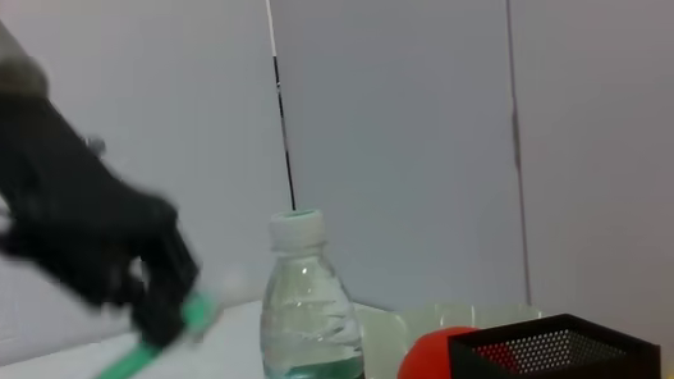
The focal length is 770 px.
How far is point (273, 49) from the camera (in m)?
0.974
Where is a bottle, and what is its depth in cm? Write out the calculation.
Position in the image: (311, 330)
Edge pixels: (265, 371), (362, 361)
Size in the image = √((362 − 265)² + (371 − 361)²) = 98 px
Actual size ≈ 5.7 cm
Depth = focal length × actual size ÷ size in the image = 770 × 5.7 ÷ 98 = 44.8 cm
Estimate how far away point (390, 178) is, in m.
0.820
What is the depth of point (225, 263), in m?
0.984
